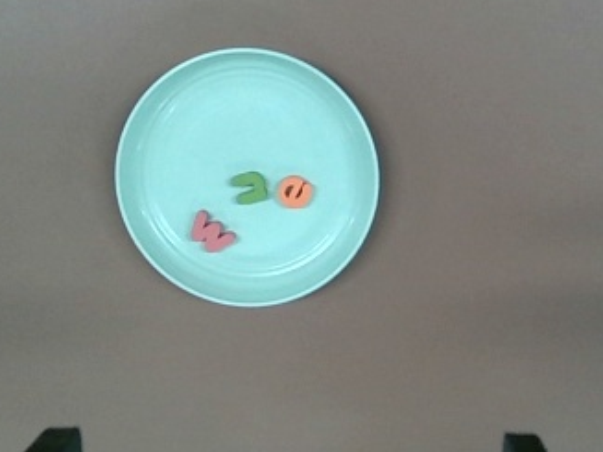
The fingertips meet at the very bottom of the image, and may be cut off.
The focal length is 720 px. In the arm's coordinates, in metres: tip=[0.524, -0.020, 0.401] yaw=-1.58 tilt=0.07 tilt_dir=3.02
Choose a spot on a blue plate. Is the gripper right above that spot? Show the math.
Blue plate: pixel (236, 111)
Going straight down, the gripper lands at: (330, 171)
Error right in the picture ≈ -0.070 m
Error up in the picture ≈ 0.047 m
Picture right, in the arm's axes = (cos(yaw), sin(yaw)) = (cos(-1.58), sin(-1.58)) = (-0.009, -1.000)
Picture up, in the arm's axes = (-sin(yaw), cos(yaw)) = (1.000, -0.009)
Move = error right · picture right + error up · picture up = -0.070 · (-0.009, -1.000) + 0.047 · (1.000, -0.009) = (0.048, 0.070) m
Goal = tip + move = (0.524, -0.020) + (0.048, 0.070) = (0.572, 0.050) m
Distance to move = √(0.048² + 0.070²) = 0.085 m
Lined up (within 0.02 m)? 0.085 ≥ 0.02, so no
